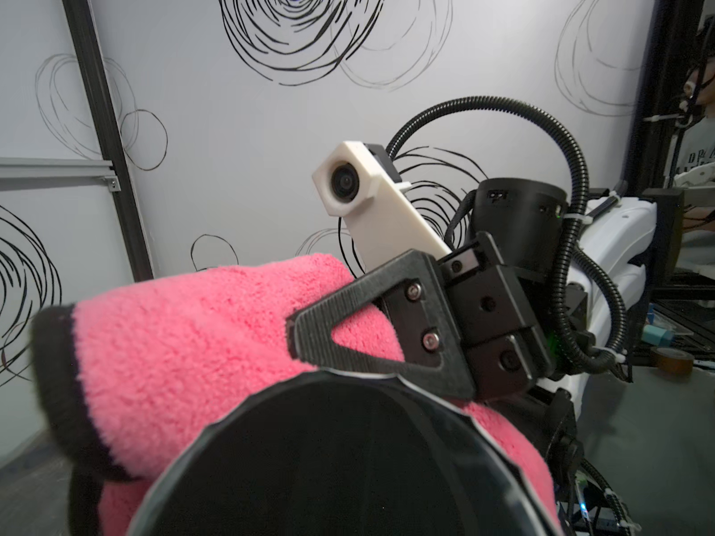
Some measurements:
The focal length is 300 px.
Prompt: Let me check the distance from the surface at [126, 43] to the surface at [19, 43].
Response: 16.1 centimetres

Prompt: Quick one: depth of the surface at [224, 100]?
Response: 59.3 centimetres

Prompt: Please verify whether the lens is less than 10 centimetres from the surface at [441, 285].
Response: nope

